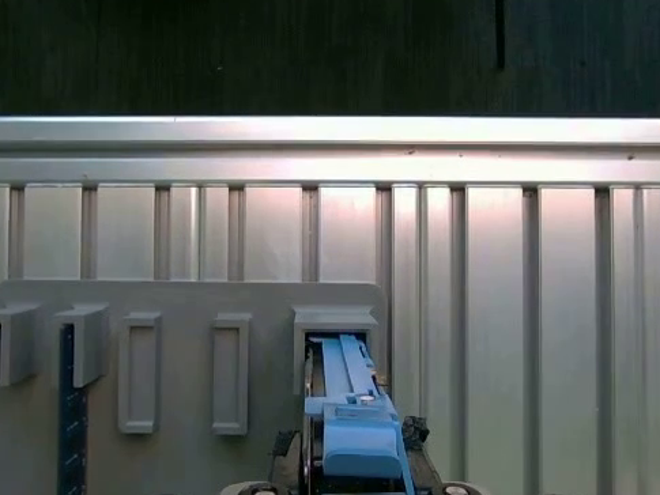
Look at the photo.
Operator: Work out which of the point at (229, 313) and the disk at (347, 392) is closer to the camera. Reply in plain English.
Robot: Between the point at (229, 313) and the disk at (347, 392), the one more in the foreground is the disk at (347, 392).
Operator: From the camera, how far is the point at (389, 332)? Answer in centimetres. Reply in plain English.
Robot: The scene depth at the point at (389, 332) is 29.1 cm.
Operator: For this image, determine the depth of the point at (200, 182). Answer in centimetres. Reply in plain English.
Robot: Along the camera's viewing axis, the point at (200, 182) is 28.7 cm out.
Operator: Which is closest to the camera between the point at (385, 287) and the point at (236, 26)? Reply in plain English.
Robot: When the point at (385, 287) and the point at (236, 26) are compared by distance to the camera, the closer is the point at (385, 287).
Operator: How far from the camera would you say the point at (471, 82) is? Answer in centimetres. Reply in plain English.
Robot: The depth of the point at (471, 82) is 112.1 cm.
Operator: Is the point at (570, 184) less than 10 cm from the camera? Write 1 for yes and 0 for no.
Robot: 0
